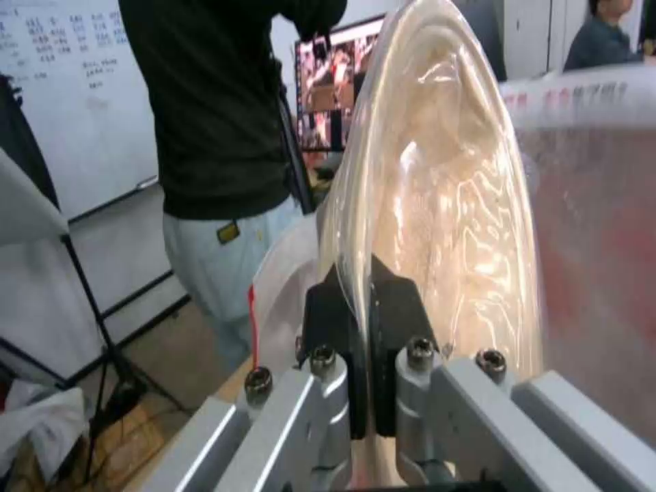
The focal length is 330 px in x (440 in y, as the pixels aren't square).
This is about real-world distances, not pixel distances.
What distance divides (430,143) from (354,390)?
127 millimetres

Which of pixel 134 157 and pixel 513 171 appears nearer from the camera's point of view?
pixel 513 171

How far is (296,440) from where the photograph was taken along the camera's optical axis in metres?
0.078

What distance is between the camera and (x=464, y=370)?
8.2 centimetres

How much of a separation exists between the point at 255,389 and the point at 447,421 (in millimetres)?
51

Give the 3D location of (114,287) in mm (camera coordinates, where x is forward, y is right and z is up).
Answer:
(2411, -1554, -185)

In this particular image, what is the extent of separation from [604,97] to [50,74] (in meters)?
2.515

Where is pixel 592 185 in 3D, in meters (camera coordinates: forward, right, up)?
(0.234, 0.191, 0.037)

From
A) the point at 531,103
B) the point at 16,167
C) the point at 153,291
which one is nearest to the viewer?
the point at 531,103

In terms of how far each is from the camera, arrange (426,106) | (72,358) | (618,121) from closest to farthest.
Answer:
(426,106), (618,121), (72,358)

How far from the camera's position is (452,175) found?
195mm

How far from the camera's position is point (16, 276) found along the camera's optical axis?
6.423ft

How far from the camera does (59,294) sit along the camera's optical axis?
83.76 inches

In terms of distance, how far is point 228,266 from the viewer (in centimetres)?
82.1

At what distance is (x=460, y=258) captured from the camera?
19.2cm

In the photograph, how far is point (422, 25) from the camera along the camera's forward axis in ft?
0.530

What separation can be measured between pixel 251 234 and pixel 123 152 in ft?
6.357

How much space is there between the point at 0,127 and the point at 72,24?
1.226m

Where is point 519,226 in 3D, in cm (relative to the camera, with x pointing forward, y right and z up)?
(19.8, 11.6, 1.2)

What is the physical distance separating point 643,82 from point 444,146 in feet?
0.464

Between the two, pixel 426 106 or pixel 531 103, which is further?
pixel 531 103

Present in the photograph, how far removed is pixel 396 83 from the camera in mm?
156
